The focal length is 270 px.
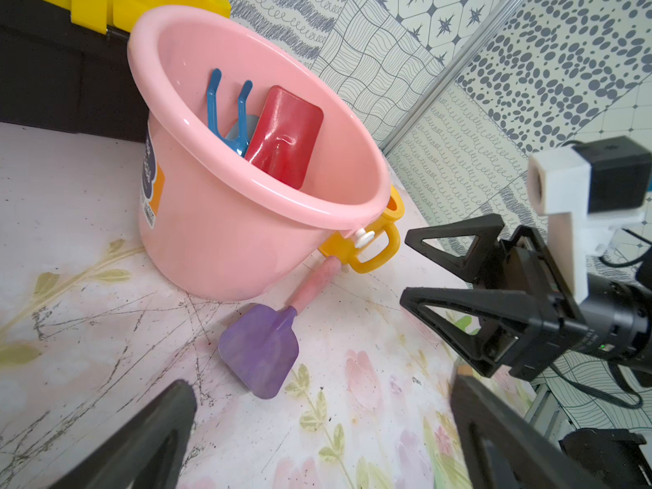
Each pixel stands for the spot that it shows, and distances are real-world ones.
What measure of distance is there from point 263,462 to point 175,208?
21.1 cm

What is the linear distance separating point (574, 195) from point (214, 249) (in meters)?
0.235

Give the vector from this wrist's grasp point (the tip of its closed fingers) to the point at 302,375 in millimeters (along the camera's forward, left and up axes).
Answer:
(208, 25, -87)

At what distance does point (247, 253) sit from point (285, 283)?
15.2cm

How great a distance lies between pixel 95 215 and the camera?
0.266 metres

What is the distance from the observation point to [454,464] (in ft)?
1.176

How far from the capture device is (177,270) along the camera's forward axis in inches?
9.63

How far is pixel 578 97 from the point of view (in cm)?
58.7

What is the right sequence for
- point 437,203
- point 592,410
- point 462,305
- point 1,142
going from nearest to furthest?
point 462,305 → point 1,142 → point 592,410 → point 437,203

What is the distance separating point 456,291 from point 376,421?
0.216 metres

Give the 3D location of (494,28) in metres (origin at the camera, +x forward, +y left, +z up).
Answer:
(0.700, -0.437, 0.524)

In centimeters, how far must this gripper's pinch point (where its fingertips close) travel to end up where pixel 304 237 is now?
12.4

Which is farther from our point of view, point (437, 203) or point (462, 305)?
point (437, 203)

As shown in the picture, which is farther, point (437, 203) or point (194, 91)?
point (437, 203)

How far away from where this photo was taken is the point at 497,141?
0.702 m

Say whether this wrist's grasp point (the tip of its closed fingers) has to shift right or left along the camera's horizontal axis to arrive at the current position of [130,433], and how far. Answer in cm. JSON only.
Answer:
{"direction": "left", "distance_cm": 4.9}

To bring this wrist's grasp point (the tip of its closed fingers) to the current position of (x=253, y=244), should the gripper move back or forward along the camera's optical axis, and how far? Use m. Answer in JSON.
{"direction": "forward", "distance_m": 0.107}

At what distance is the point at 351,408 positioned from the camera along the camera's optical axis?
12.48 inches

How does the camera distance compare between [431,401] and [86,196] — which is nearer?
[86,196]

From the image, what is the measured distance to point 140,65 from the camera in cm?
14.3

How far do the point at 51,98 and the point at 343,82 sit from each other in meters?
0.572

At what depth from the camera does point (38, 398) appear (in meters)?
0.183

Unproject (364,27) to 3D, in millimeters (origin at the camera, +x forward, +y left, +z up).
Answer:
(583, -82, 439)

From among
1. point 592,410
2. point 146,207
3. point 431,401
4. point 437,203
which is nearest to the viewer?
point 146,207

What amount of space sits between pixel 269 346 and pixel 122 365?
0.127 meters

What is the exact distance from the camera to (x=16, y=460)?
6.52 inches

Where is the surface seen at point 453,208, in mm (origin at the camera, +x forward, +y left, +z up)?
(787, -364, 98)
